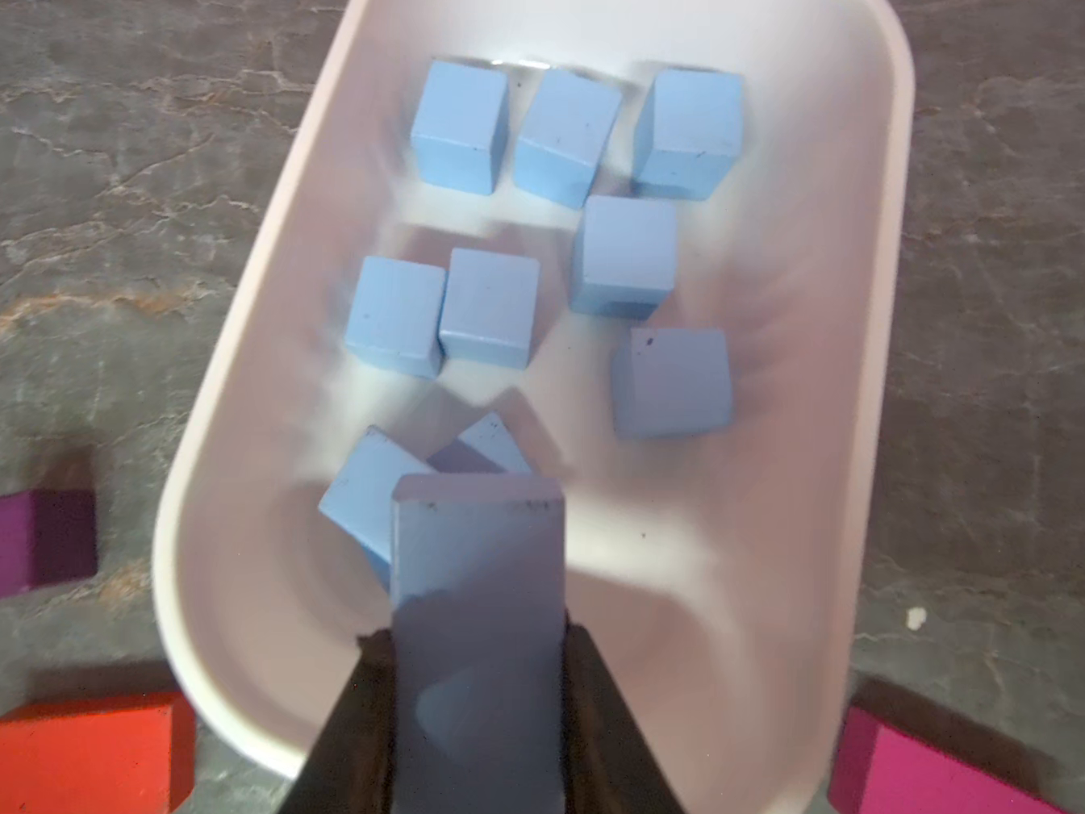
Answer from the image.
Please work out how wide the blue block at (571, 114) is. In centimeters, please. 3.0 cm
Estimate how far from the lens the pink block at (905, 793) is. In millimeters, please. 157 mm
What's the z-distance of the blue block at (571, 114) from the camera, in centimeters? 19.0 cm
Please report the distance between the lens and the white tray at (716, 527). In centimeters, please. 18.0 cm
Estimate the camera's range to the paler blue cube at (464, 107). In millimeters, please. 193 mm
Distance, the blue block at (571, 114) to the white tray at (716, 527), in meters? 0.140 m
